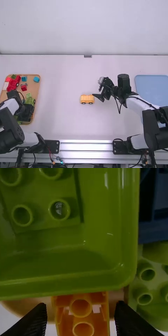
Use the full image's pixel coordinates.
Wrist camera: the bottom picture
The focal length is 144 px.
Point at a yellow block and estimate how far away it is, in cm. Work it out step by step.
Location: (83, 319)
Edges: (55, 321), (108, 318)
Size in pixels = √((108 - 55)² + (321 - 318)²) = 53 px
True size ≈ 2.9 cm
Distance = focal length · true size / size in pixels = 144 · 2.9 / 53 = 7.9 cm
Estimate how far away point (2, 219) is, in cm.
6.2
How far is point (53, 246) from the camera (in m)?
0.069
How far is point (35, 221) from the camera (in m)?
0.063
